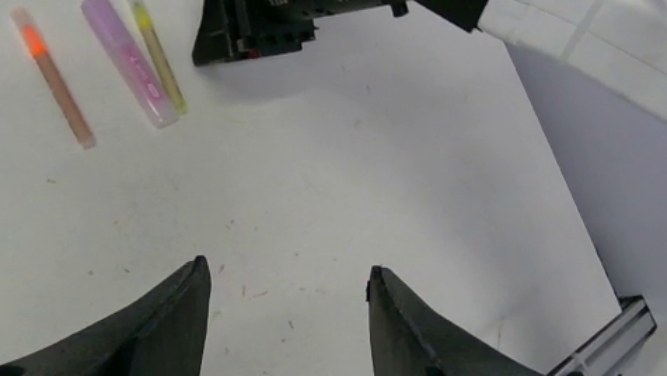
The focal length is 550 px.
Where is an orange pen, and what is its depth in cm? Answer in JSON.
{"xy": [35, 42], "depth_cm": 42.7}
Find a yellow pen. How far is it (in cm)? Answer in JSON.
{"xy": [140, 14], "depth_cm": 48.1}
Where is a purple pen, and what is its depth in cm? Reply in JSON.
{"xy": [104, 18], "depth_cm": 44.8}
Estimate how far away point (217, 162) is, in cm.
48.5
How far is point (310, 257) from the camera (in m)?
0.507
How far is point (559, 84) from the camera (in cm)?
74.7
